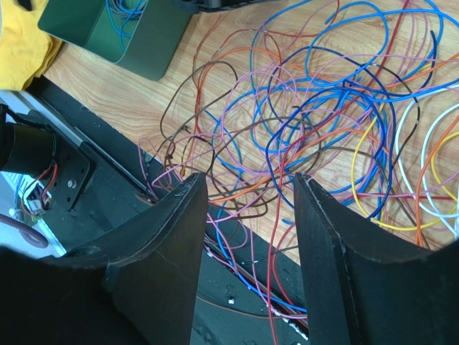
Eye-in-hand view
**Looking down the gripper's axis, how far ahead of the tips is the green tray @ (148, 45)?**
24.2 centimetres

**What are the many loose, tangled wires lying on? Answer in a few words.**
a wooden tabletop

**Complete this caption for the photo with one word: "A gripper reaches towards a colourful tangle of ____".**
wires

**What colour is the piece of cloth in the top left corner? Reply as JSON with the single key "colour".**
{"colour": "yellow"}

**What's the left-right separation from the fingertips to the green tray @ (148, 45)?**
left by 10.8 centimetres

